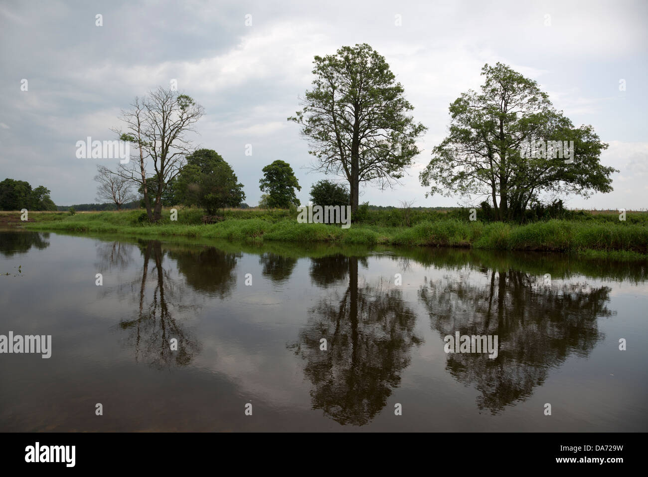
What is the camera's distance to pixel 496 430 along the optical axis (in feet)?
9.39

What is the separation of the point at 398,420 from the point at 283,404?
1025 mm

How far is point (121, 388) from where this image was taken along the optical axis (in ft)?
11.3

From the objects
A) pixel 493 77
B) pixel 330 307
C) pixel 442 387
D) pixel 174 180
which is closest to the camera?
pixel 442 387

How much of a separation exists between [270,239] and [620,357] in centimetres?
2065

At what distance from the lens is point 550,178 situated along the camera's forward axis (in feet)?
81.1

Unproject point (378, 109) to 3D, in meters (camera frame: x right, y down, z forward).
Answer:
(4.14, -9.82, 26.56)

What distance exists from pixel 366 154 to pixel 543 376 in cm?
2442

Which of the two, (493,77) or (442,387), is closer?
(442,387)

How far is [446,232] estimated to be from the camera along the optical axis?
1945 cm

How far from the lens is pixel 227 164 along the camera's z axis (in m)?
47.8

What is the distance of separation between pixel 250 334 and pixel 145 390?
1.77 metres

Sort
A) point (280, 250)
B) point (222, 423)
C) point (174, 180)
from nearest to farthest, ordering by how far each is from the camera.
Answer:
point (222, 423), point (280, 250), point (174, 180)

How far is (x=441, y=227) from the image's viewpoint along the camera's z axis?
19.6 metres

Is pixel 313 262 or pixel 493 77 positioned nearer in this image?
pixel 313 262

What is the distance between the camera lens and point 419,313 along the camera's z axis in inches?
248

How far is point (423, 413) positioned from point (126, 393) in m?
2.76

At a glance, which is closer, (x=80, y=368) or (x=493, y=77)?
(x=80, y=368)

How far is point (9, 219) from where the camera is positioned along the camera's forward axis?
152ft

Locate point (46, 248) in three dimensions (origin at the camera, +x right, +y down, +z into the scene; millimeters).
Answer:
(-13548, 499, 17094)

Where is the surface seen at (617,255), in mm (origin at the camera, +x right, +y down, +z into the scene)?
(12469, 709, 14852)

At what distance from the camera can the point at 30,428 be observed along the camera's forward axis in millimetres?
2852

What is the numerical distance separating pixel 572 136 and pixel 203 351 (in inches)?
1097
